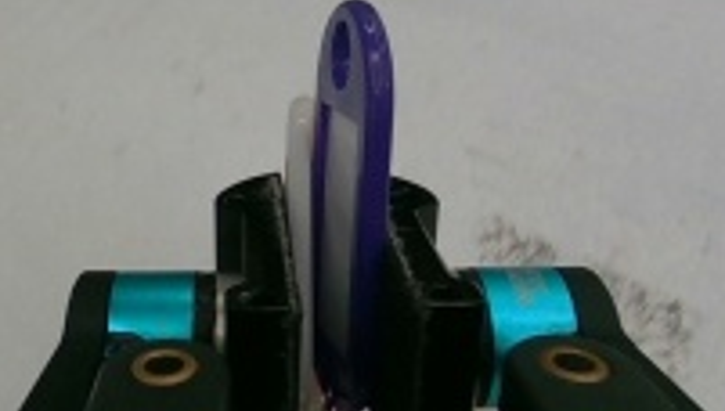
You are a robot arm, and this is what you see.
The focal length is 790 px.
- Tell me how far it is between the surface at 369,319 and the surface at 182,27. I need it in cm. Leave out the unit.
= 19.0
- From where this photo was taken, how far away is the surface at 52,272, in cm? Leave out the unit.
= 19.5
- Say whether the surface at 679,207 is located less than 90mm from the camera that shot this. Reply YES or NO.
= NO
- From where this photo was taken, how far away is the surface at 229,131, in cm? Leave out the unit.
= 22.3
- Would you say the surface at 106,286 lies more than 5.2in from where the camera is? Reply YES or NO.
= NO
